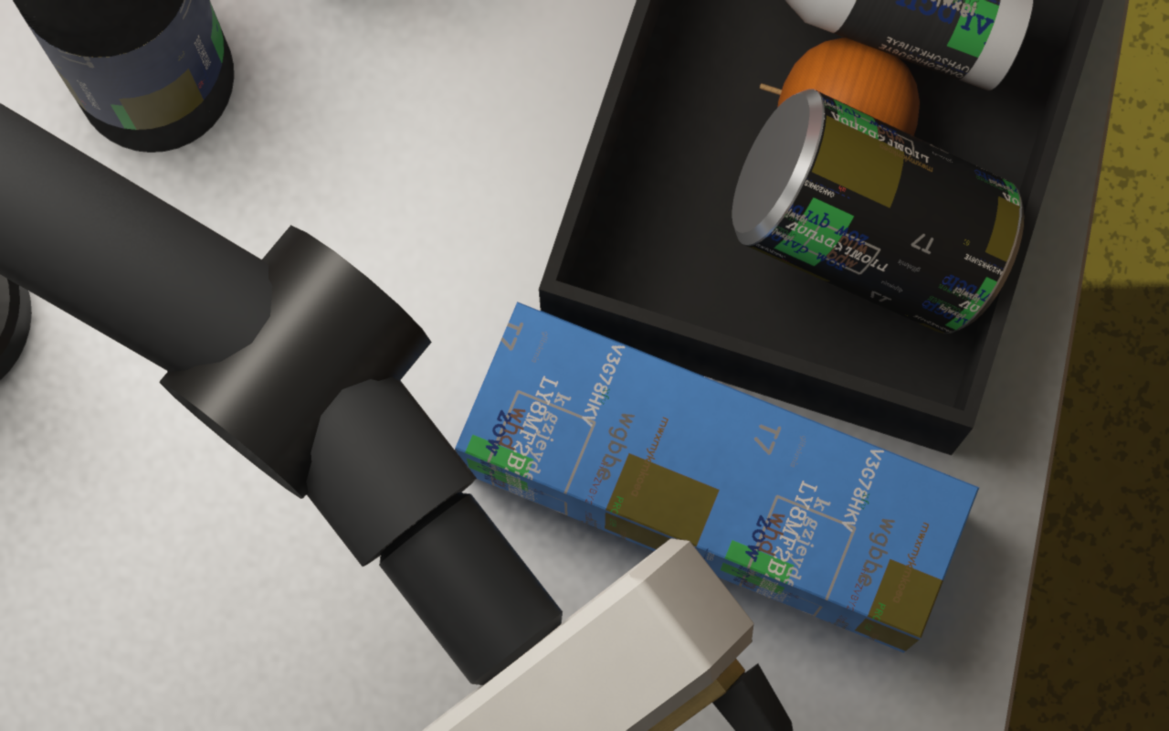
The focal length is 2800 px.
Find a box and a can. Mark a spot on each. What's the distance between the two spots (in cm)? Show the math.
Box: pixel (715, 477), depth ≈ 122.2 cm
Can: pixel (878, 212), depth ≈ 119.5 cm
Offset across the image ≈ 13.3 cm
Depth offset = 122.2 − 119.5 = 2.7 cm
Straight-line distance = √(offset across the image² + depth offset²) = √(13.3² + 2.7²) = 13.6 cm
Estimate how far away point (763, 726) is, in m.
0.92
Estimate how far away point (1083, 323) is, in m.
2.26
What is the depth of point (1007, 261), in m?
1.21
